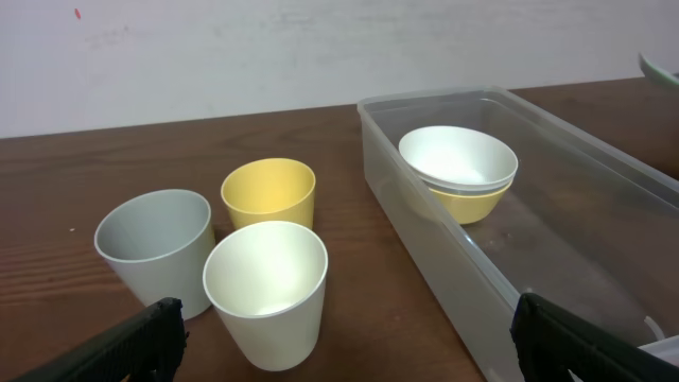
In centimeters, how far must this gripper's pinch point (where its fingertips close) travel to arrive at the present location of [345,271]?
22.1

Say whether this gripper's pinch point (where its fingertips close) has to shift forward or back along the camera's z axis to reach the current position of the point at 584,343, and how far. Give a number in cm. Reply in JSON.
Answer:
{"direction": "back", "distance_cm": 3.3}

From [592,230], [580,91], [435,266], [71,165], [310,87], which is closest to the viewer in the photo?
[435,266]

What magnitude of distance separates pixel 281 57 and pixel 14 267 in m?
0.414

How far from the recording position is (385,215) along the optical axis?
37.5cm

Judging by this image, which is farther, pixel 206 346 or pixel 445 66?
pixel 445 66

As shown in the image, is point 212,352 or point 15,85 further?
point 15,85

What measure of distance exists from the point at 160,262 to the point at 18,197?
12.77 inches

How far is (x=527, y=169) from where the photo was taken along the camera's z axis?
1.255 ft

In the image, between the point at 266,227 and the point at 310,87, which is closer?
the point at 266,227

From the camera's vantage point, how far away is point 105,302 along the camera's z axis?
28.6cm

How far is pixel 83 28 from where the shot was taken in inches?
18.12

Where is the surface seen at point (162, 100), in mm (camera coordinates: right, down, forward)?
(-281, -144, 537)

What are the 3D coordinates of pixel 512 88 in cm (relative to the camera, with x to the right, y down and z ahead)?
(33.2, -20.0, 66.4)

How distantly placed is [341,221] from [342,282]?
82mm

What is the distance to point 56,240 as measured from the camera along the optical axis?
0.345m

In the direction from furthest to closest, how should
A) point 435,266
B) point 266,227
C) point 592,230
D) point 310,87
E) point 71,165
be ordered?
point 310,87 > point 71,165 > point 592,230 > point 435,266 > point 266,227

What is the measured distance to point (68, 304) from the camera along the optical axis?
285 mm

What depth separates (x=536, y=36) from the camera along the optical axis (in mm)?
611

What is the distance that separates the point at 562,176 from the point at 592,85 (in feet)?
1.608

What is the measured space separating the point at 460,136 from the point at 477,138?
1.9cm

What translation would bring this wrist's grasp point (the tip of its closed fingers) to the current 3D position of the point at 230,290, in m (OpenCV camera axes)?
(-0.073, 0.032, 0.134)

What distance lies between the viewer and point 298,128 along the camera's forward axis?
54.1 cm

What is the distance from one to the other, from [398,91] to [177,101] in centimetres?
37.0

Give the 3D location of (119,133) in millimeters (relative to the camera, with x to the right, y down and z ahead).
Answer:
(-347, -91, 532)

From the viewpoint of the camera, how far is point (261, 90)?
56.2cm

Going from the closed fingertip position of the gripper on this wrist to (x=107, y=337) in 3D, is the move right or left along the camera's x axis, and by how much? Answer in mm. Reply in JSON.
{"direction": "left", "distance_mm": 47}
